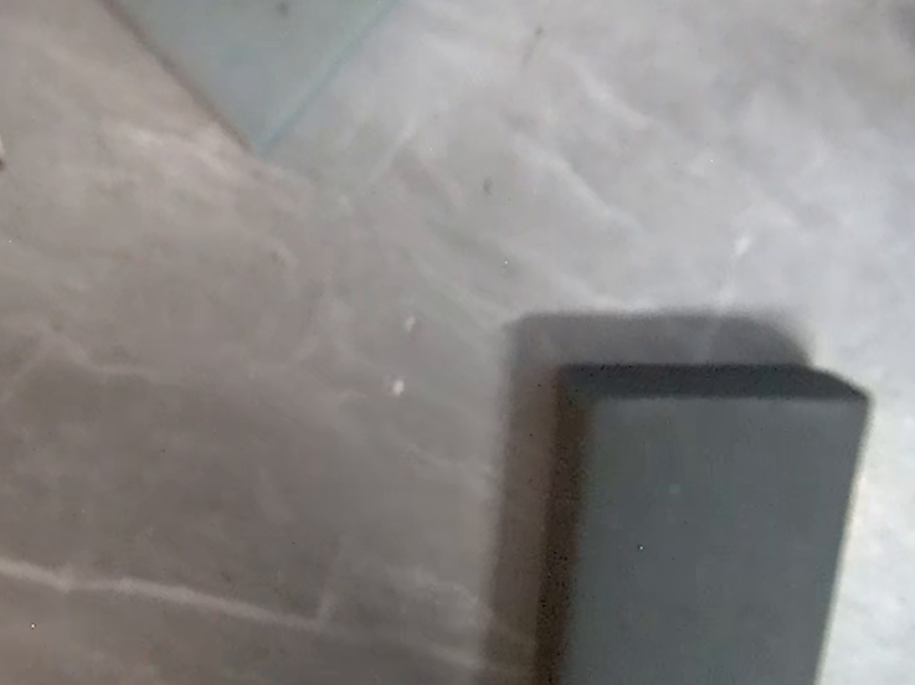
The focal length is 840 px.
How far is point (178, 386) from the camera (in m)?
0.079
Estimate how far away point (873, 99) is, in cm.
7.1
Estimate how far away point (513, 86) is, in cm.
7.1
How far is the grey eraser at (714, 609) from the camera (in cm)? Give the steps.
True size ≈ 2.5 cm
Edge pixels: (545, 596), (828, 618)
Apparent size = √((828 - 545)² + (618 - 596)²) = 284 px
Depth = focal length × true size / apparent size = 840 × 2.5 / 284 = 7.4 cm
